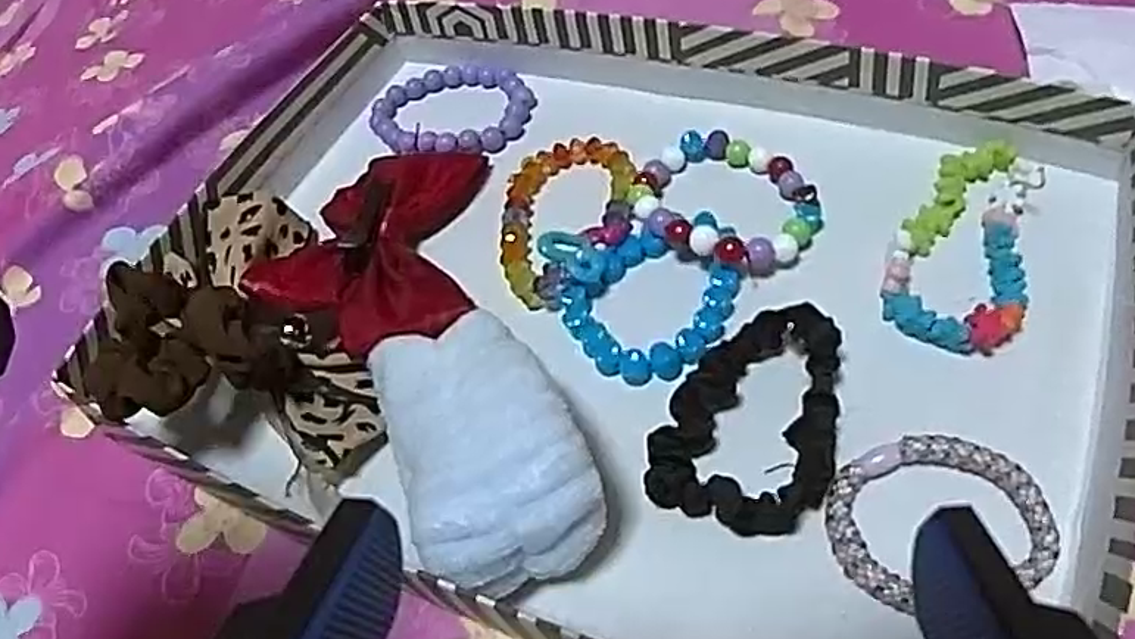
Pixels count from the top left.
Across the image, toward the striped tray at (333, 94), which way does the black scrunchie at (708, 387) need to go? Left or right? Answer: Left
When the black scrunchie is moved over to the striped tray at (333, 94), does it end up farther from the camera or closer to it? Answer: Farther
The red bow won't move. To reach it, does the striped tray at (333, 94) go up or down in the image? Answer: Down
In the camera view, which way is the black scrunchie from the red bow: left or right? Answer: Right
